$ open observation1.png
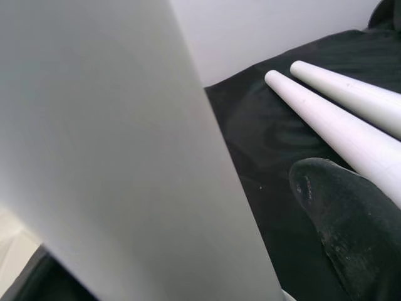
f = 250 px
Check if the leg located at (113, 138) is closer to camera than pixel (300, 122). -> Yes.
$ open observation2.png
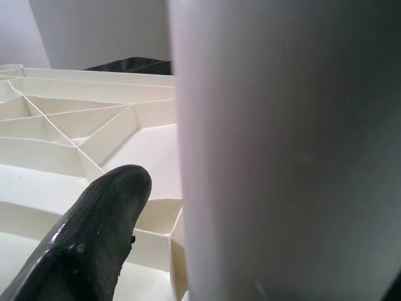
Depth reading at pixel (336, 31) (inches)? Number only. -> 2.4
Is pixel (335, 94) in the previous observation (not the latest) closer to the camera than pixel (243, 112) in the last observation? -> No.
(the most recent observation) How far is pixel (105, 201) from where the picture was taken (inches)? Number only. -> 2.7
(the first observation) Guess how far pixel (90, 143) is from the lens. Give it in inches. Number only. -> 2.4
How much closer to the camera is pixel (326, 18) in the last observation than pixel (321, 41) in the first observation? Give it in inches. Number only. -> 15.8
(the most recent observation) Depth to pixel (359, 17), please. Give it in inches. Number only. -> 2.4
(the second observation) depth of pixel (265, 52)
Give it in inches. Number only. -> 2.7
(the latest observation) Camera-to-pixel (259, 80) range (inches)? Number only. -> 2.8
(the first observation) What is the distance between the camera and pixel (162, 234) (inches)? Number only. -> 2.6
